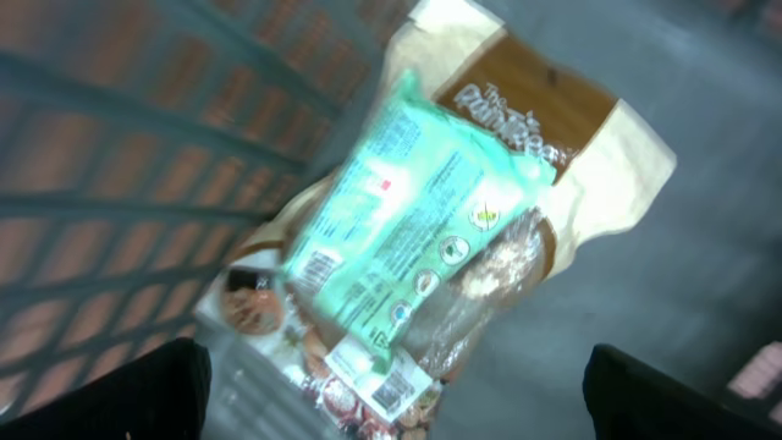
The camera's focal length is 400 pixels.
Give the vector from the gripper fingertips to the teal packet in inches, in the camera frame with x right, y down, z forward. (0.7, -1.9, 2.7)
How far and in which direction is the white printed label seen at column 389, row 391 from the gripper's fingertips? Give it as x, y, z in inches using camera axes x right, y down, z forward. (0.0, 2.1, 4.3)
